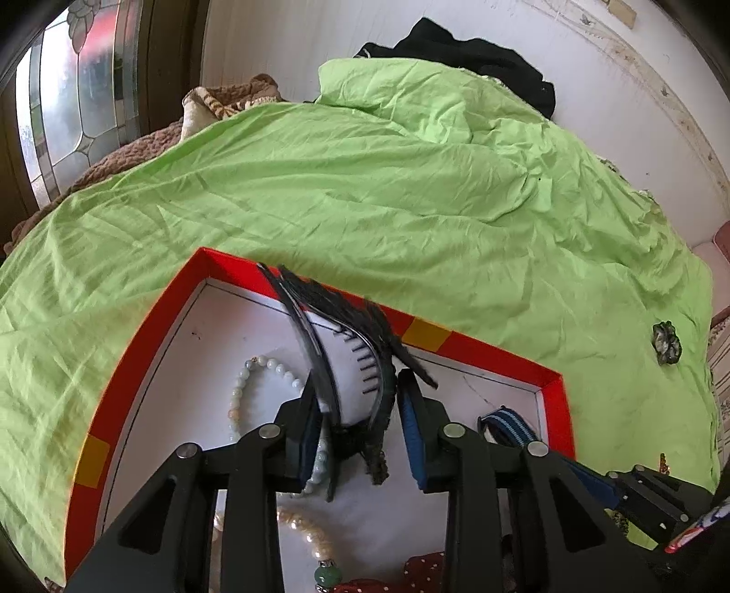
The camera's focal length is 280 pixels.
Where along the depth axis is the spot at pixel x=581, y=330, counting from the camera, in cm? 25.5cm.
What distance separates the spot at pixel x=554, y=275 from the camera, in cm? 30.5cm.
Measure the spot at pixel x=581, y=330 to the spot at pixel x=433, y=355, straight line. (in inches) 9.0in.
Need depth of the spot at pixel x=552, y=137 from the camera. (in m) 0.329m.
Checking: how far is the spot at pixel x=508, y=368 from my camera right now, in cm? 17.2cm.
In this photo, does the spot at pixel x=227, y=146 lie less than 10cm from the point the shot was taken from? No.
